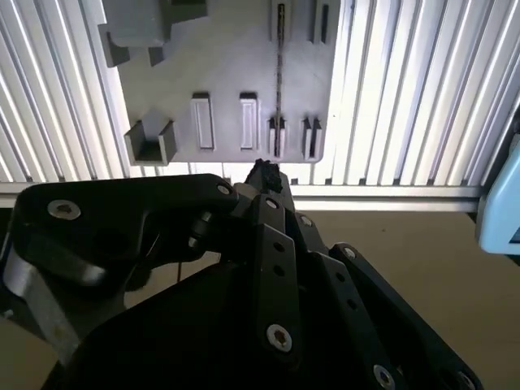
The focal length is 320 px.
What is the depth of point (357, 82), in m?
0.32
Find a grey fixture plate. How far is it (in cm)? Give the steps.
Location: (219, 54)
Endpoints: (121, 81), (331, 81)
Span in pixels = 331 - 121 = 210 px
Real span ≈ 20.4 cm
Depth = focal length · real span / span in pixels = 320 · 20.4 / 210 = 31.1 cm
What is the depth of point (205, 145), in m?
0.34
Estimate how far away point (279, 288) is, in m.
0.08
